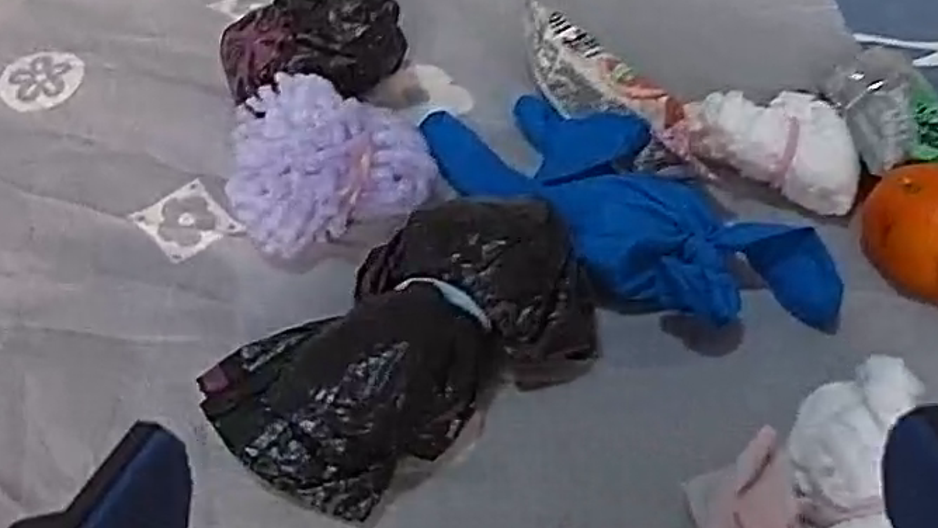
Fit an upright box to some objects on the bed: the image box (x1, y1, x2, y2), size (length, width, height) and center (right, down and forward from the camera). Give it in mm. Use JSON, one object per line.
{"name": "black plastic bag", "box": [199, 199, 597, 521], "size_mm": [115, 60, 31], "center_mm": [-18, 26, 252]}

